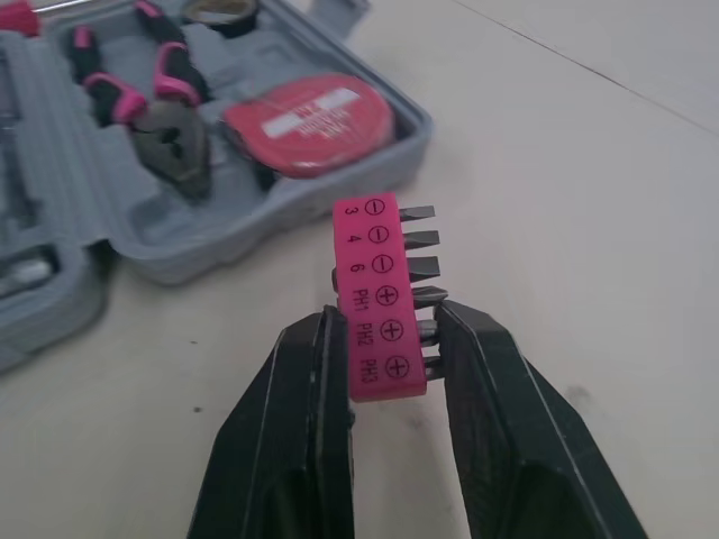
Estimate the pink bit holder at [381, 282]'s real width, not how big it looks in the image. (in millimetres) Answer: 17
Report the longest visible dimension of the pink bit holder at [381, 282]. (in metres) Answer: 0.047
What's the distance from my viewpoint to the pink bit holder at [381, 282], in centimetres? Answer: 9.9
